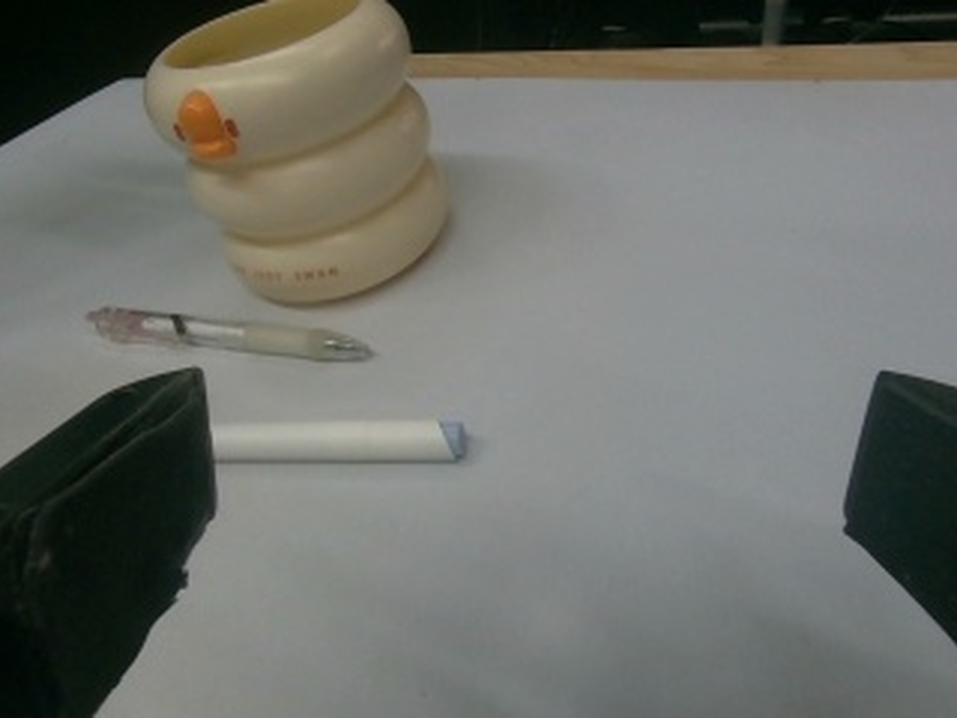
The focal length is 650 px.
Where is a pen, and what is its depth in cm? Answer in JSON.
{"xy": [127, 324], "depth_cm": 29.1}
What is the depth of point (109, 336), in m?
0.296
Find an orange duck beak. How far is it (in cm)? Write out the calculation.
Location: (210, 133)
Opposite edges: (182, 104), (226, 153)
Apparent size = sqrt((226 - 182)**2 + (153 - 104)**2) = 66 px
True size ~ 2.1 cm
Distance = focal length * true size / apparent size = 650 * 2.1 / 66 = 20.7 cm
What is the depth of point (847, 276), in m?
0.223
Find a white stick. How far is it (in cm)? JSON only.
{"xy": [339, 441], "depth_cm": 20.6}
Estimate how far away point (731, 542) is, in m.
0.165
